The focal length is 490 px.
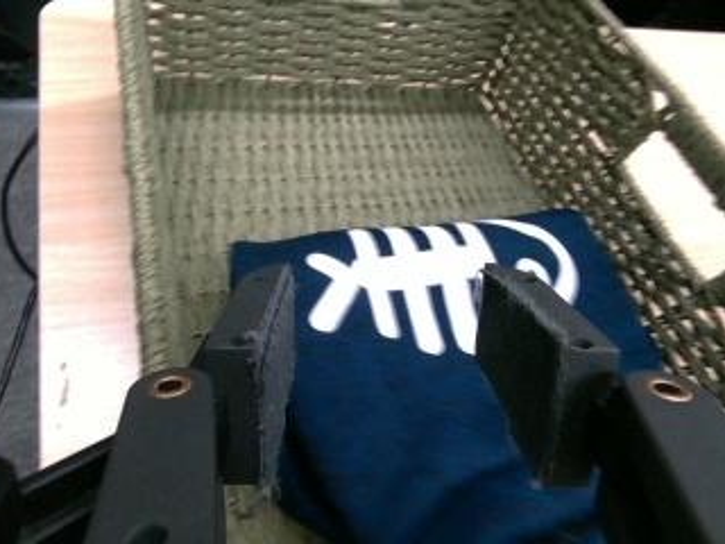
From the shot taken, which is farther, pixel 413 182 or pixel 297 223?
pixel 413 182

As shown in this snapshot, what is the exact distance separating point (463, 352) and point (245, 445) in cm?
15.9

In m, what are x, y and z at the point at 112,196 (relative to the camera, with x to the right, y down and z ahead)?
(-0.145, -0.044, 0.279)

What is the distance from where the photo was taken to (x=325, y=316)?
0.20m

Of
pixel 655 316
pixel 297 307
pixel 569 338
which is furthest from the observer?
pixel 655 316

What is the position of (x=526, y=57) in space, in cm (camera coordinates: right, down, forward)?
(11.5, -15.0, 34.9)

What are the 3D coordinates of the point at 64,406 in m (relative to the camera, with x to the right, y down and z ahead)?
(-0.134, 0.061, 0.215)

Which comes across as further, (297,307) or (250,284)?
(297,307)

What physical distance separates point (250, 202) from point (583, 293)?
0.19 meters

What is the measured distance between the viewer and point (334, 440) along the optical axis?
18.2 cm

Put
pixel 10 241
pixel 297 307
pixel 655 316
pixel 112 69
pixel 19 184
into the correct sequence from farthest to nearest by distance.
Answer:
pixel 19 184, pixel 10 241, pixel 112 69, pixel 655 316, pixel 297 307

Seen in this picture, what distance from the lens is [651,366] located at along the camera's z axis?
24.8 centimetres

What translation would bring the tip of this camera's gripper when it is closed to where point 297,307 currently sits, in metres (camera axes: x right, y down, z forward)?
(-0.032, 0.007, 0.088)

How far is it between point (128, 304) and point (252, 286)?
184mm

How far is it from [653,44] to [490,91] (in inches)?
11.87

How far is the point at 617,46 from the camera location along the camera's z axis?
27.9 centimetres

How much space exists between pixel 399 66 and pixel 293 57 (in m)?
0.08

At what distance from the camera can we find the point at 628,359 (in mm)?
248

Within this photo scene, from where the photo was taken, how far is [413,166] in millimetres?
344

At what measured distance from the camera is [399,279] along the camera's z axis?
0.23 meters

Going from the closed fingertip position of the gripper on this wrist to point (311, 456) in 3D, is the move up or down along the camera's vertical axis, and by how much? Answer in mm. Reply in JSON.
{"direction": "down", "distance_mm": 61}

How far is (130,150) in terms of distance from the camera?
0.14 metres

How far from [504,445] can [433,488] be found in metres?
0.04

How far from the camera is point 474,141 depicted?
375 mm

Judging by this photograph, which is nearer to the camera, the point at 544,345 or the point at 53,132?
the point at 544,345

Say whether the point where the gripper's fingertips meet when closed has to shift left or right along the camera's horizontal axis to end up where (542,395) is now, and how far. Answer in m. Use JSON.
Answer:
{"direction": "right", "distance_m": 0.023}

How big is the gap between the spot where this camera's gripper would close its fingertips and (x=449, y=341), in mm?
116
